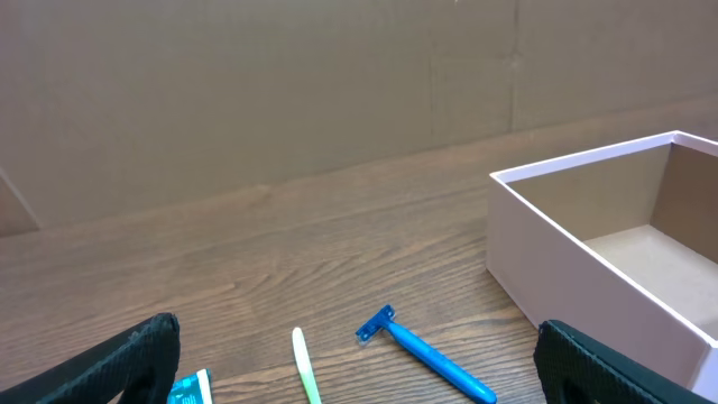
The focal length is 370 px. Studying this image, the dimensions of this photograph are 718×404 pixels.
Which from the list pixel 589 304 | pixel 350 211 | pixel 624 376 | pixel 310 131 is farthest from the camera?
pixel 310 131

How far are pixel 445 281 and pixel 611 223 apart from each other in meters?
0.181

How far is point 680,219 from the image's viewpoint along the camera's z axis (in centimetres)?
34.2

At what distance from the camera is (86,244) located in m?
0.521

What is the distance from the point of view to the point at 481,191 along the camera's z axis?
490 millimetres

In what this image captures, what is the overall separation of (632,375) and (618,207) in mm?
357

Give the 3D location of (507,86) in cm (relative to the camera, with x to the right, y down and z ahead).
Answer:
(24.7, -19.5, 60.7)

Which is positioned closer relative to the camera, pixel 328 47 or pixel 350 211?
pixel 350 211

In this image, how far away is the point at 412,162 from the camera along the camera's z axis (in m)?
0.602

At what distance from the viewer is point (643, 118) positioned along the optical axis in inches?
24.35

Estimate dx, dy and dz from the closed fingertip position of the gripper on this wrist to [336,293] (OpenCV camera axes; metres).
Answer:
(-0.023, 0.055, 0.262)

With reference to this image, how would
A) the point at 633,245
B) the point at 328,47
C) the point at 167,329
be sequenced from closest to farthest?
1. the point at 167,329
2. the point at 633,245
3. the point at 328,47

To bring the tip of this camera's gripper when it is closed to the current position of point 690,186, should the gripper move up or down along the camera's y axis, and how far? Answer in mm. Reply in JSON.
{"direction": "up", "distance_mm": 48}

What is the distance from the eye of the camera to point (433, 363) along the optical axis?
10.33 inches

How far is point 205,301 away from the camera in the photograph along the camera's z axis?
0.376 metres

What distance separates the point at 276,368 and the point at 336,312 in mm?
70

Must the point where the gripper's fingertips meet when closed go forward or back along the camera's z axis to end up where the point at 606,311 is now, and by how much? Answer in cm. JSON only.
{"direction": "forward", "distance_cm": 10.5}

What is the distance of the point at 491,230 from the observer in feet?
1.076

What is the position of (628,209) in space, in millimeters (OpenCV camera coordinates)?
(268, 6, 360)

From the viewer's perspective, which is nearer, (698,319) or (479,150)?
(698,319)

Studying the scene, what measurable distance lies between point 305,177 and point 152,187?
9.58 inches

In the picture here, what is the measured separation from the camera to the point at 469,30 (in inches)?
21.74

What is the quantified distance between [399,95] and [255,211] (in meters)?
0.287

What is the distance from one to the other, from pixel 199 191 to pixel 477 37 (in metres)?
0.504

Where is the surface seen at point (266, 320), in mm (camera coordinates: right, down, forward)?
(-88, 109, 339)

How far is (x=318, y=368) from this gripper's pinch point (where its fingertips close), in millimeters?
217

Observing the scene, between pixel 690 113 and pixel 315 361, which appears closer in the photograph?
pixel 315 361
